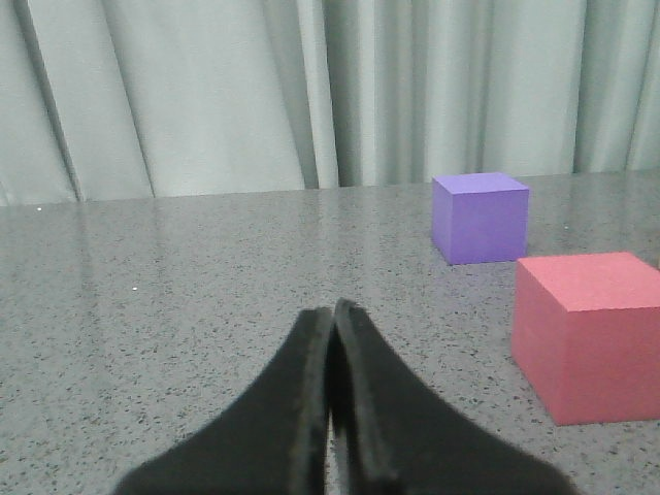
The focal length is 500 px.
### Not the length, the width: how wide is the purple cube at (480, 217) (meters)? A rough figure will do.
Best guess: 0.08 m.

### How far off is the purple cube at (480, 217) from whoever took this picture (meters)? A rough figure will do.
It's about 0.39 m away.

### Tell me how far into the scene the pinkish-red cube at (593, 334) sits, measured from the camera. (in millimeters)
217 mm, roughly.

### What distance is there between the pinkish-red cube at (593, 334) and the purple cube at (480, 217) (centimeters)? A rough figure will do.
Looks like 19 cm.

